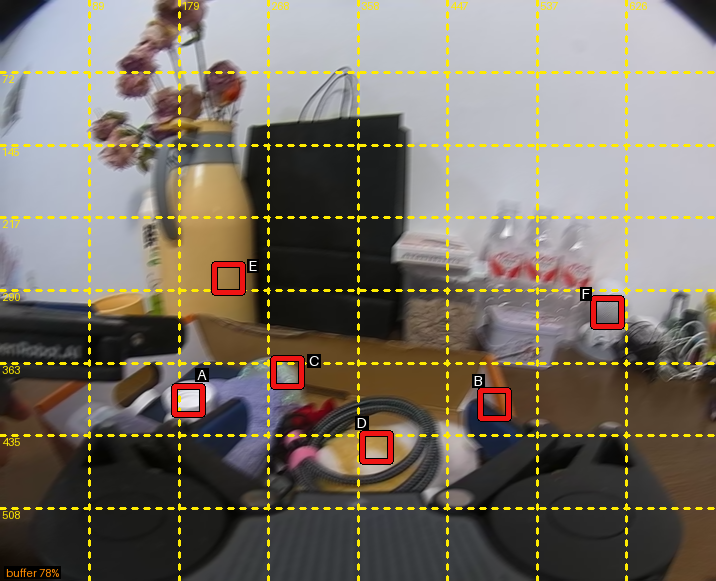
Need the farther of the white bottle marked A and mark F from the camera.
mark F
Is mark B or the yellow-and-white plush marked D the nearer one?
yellow-and-white plush marked D
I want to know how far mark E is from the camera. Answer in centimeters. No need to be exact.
40
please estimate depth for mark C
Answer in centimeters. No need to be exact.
27
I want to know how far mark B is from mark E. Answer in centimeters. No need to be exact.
34
